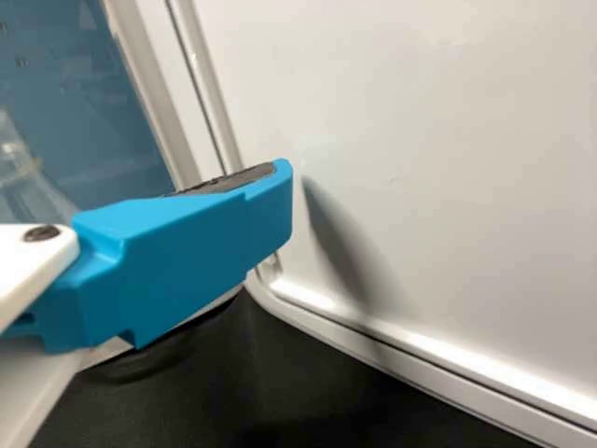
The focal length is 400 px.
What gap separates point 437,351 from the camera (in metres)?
0.175

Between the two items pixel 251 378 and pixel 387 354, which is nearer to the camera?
pixel 387 354

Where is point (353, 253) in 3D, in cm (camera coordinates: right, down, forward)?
(2.7, 1.3, 18.8)

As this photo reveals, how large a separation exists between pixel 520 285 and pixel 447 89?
69 millimetres

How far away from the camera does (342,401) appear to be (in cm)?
20.7

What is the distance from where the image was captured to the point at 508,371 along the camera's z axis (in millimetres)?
157

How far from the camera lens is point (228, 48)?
7.00 inches

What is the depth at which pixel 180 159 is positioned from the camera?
244 millimetres

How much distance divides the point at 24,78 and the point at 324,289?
347 mm

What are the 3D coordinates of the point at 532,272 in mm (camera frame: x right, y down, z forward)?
(76, 15, 132)

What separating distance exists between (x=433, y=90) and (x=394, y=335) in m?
0.113

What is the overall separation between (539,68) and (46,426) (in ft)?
0.965

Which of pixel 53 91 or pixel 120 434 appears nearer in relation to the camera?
pixel 120 434

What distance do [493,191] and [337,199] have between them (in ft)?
0.217

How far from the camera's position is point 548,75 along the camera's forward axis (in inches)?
4.05

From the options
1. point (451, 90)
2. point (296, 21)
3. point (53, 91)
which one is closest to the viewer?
point (451, 90)

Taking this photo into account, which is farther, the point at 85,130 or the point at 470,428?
the point at 85,130

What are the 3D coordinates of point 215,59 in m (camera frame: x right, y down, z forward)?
(-0.037, -0.076, 0.187)

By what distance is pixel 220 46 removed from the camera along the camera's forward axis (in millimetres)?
180

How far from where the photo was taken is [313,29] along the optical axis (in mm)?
143

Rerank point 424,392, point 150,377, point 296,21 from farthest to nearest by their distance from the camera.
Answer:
point 150,377 > point 424,392 > point 296,21

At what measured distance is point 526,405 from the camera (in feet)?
0.511
